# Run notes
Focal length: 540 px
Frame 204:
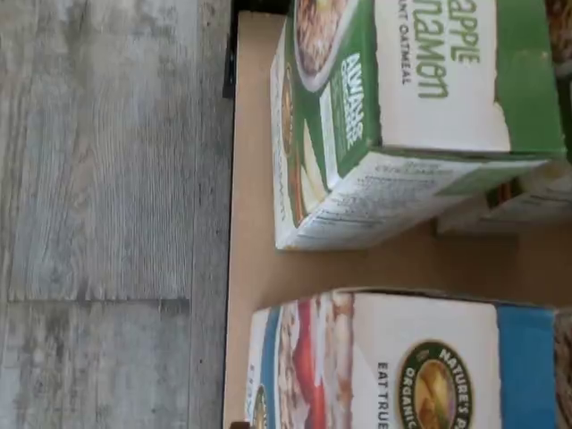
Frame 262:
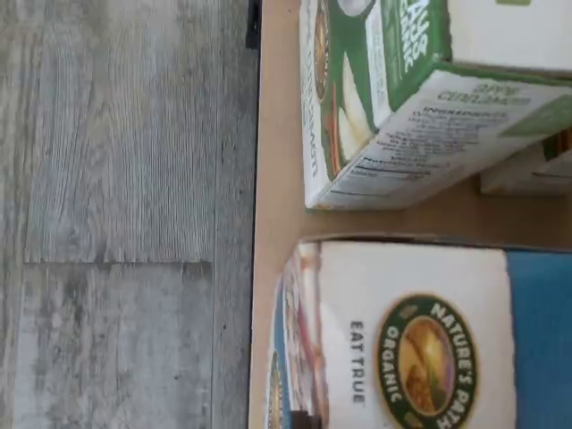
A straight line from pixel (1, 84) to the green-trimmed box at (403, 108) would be thirty-six centimetres long.
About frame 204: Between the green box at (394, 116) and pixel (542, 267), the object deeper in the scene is pixel (542, 267).
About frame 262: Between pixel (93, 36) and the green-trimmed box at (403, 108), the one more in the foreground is the green-trimmed box at (403, 108).
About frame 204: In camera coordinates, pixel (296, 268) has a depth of thirty-five centimetres.
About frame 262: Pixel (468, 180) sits thirty-four centimetres from the camera.
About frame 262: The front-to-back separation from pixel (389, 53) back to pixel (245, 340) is twenty-three centimetres.
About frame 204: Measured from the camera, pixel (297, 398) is nineteen centimetres away.
